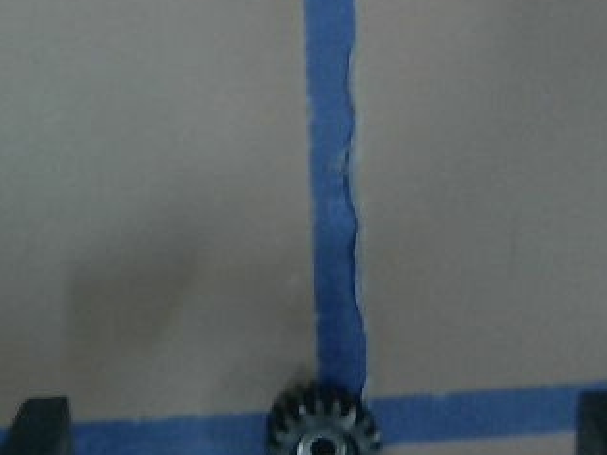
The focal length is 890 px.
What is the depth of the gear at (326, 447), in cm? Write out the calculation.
Actual size ≈ 2.2 cm
Edges: (266, 447), (378, 447)
Size in pixels = 378 - 266 = 112 px
Depth = focal length * actual size / size in pixels = 890 * 2.2 / 112 = 17.5 cm
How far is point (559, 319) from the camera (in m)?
0.180
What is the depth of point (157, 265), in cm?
17.5
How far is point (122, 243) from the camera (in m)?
0.174
